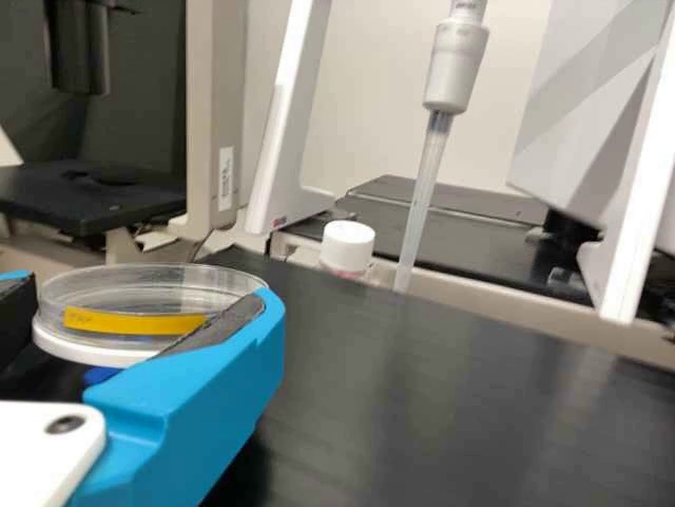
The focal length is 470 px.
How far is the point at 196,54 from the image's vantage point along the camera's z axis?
0.341 meters

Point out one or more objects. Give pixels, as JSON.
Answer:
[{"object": "round petri dish", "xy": [118, 289]}, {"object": "desk", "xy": [422, 401]}, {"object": "white-capped bottle", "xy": [348, 246]}]
